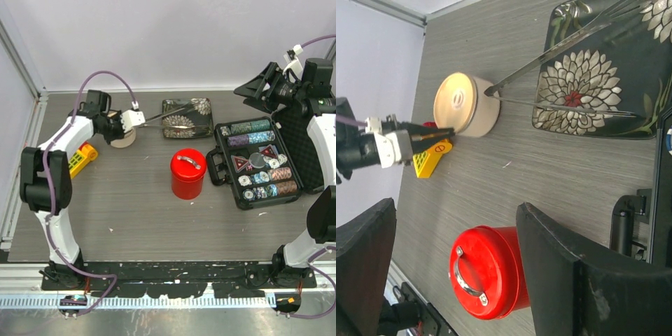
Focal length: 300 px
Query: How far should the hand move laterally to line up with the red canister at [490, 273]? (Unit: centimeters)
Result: 3.6 cm right
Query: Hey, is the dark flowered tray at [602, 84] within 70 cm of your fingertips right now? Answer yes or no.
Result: Yes
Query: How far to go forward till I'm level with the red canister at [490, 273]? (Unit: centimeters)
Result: 4.6 cm
